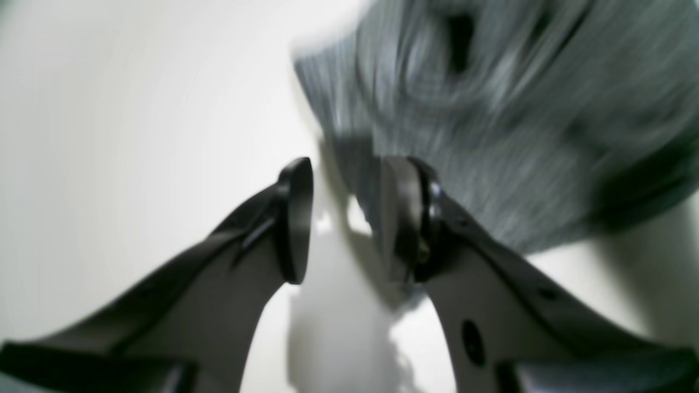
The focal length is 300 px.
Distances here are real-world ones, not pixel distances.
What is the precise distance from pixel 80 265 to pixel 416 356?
1.005 ft

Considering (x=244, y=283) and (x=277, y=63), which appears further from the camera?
(x=277, y=63)

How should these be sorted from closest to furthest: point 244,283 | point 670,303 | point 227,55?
point 244,283, point 670,303, point 227,55

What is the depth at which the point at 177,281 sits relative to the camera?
61mm

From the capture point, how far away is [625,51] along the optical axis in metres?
0.16

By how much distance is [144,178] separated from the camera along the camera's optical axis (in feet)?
0.83

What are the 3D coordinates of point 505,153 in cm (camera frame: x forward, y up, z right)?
(17.8, 2.8, 9.1)

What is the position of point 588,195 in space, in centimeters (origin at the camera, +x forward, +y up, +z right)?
(17.1, 0.3, 13.5)

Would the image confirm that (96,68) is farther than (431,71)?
Yes

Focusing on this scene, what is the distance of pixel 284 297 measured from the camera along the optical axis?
22.5cm

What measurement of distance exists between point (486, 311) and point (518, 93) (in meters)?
0.15

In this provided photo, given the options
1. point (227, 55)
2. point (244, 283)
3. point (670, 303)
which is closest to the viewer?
point (244, 283)

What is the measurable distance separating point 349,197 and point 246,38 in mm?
142

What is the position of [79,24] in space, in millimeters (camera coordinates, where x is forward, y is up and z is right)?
(263, 159, -250)

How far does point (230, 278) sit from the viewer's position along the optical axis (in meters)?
0.07

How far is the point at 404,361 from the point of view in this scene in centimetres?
20.2

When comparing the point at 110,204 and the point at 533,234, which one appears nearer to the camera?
the point at 533,234

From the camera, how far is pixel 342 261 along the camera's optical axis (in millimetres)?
212

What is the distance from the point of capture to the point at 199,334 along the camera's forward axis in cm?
6.2

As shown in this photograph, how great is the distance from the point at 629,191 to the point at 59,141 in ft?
1.48

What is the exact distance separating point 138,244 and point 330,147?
19.3 centimetres

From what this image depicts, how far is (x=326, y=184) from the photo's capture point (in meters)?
0.21

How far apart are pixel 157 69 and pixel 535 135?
0.29 metres
